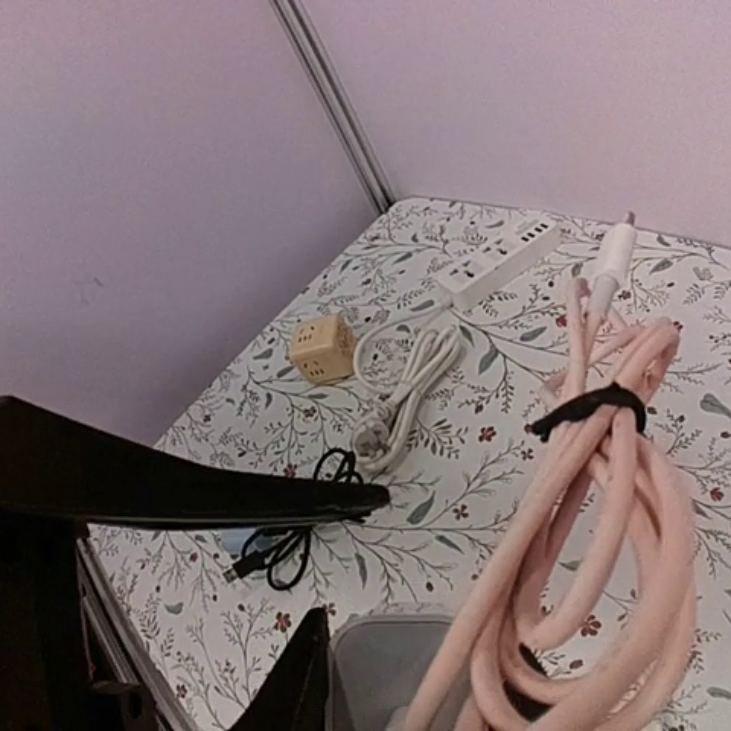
Which direction, right or left, would a robot push the white power strip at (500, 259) to get it to the beige cube socket?
left
Hey, quick question: would the beige cube socket be too wide for the gripper if the fingers open to 9cm?
No
